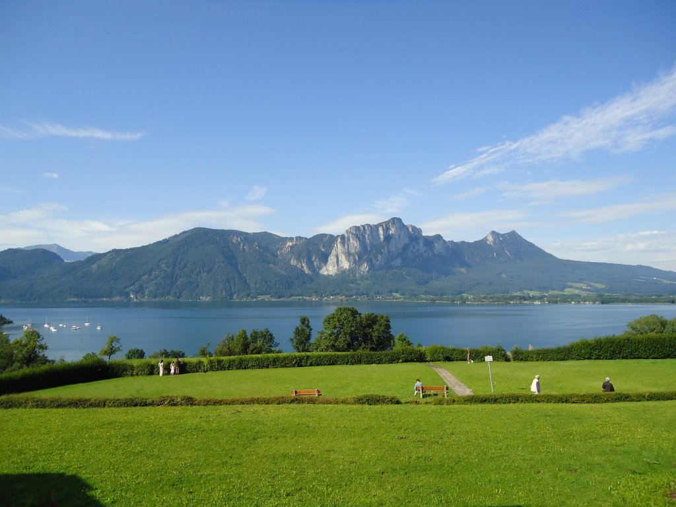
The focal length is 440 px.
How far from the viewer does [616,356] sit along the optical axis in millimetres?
40031

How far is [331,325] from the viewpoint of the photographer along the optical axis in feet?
217

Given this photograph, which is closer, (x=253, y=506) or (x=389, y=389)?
(x=253, y=506)

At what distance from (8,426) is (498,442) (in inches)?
714

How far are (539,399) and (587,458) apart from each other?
31.7 ft

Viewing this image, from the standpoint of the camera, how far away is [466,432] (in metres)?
15.4

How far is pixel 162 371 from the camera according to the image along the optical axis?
3925 cm

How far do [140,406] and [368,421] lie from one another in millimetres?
12268

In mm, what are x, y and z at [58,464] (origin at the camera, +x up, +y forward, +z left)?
(-5996, 12570, 7948)

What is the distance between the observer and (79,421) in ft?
58.2

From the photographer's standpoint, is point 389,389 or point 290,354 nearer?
point 389,389

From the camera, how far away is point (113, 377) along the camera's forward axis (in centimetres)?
4022

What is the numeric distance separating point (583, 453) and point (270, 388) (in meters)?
20.9

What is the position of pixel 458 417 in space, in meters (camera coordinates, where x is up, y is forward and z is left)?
(-6.63, 17.86, -4.87)

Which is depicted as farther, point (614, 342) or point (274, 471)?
point (614, 342)

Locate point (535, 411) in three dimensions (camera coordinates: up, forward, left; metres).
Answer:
(-6.76, 18.91, -8.43)

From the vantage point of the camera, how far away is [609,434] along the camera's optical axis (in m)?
14.7

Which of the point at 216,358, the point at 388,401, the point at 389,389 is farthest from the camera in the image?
the point at 216,358

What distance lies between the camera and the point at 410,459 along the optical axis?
41.9 feet

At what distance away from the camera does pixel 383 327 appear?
67.2 m

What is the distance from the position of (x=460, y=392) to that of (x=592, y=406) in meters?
8.50

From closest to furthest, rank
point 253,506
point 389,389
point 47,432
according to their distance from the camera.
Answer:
point 253,506, point 47,432, point 389,389

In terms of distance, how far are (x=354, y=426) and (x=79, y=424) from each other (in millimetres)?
10707
